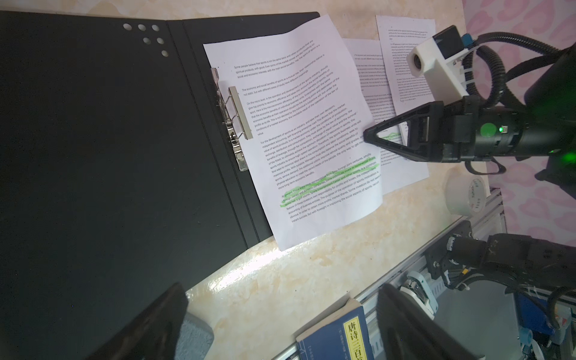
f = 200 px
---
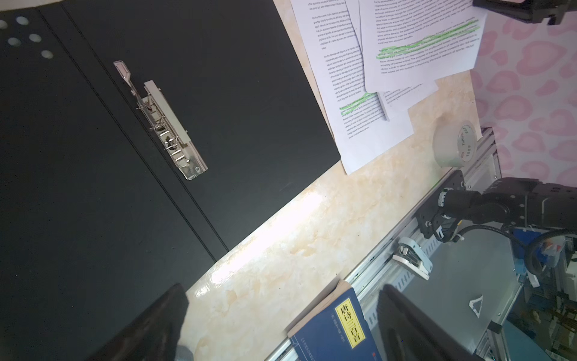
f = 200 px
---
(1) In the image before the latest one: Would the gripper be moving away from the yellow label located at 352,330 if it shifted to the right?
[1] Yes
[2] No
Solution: 2
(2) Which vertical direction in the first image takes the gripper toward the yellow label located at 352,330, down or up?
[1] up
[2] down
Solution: 2
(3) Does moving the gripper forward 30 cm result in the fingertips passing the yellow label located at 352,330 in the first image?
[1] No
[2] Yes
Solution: 2
